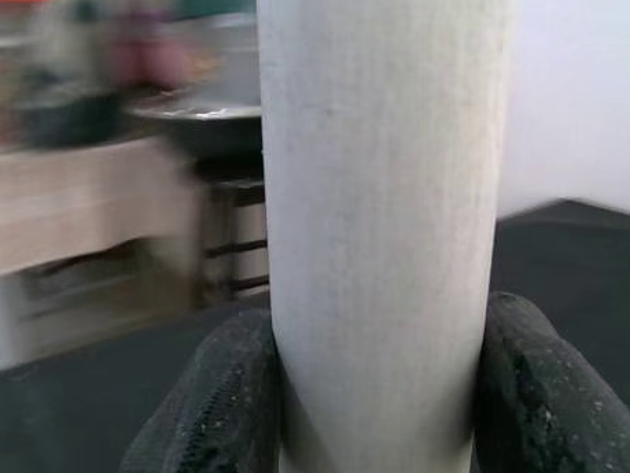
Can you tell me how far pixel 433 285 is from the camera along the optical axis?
2.70 inches

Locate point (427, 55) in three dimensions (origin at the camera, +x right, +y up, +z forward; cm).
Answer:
(1.2, 2.0, 6.1)

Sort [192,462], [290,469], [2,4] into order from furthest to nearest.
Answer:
[2,4]
[290,469]
[192,462]

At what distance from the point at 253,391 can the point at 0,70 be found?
3.337ft

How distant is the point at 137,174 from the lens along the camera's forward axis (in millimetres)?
1004

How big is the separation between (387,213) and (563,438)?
0.104 ft

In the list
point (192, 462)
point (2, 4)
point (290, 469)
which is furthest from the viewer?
point (2, 4)

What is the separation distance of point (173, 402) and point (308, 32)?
0.047 m

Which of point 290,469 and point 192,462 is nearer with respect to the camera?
point 192,462

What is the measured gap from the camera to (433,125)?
6.3 centimetres

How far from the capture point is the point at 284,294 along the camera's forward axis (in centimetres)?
7.7

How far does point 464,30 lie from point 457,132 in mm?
11

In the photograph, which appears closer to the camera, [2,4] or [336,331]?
[336,331]

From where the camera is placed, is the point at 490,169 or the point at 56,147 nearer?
the point at 490,169

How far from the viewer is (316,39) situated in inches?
2.46

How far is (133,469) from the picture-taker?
0.062m

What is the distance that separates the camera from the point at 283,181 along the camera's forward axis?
71mm

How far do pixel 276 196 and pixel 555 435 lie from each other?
44 mm

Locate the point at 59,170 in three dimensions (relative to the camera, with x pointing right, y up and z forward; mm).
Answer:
(-424, 108, 935)

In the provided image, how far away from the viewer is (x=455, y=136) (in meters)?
0.064

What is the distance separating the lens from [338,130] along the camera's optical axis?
2.52 inches

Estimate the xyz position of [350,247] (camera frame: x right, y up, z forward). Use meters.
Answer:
(0.004, -0.001, 0.067)
